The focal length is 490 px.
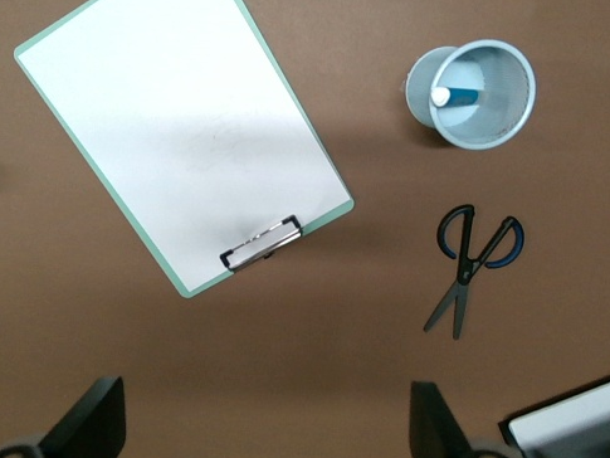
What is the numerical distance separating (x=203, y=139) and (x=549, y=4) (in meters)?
0.371

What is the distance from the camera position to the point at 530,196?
0.532 meters

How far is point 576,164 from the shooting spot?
523mm

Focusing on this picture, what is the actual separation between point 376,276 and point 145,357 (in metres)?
0.289

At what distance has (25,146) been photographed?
0.499 meters

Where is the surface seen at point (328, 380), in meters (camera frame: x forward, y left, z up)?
(0.596, -0.029, -0.184)

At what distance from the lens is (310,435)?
62.1cm

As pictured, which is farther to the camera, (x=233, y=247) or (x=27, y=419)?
(x=27, y=419)

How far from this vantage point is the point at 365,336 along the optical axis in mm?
579

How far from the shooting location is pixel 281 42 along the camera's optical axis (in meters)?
0.476

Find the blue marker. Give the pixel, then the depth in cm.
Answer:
(462, 98), 41.9 cm

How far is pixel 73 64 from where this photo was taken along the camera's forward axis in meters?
0.475

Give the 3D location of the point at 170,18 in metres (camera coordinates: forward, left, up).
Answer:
(0.464, 0.130, 0.204)

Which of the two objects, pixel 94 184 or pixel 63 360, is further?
pixel 63 360

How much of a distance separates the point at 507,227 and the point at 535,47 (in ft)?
0.622

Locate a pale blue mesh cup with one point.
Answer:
(502, 120)

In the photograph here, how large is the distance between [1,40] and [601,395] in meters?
0.773

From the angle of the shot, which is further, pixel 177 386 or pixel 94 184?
pixel 177 386

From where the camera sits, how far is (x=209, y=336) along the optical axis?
573mm
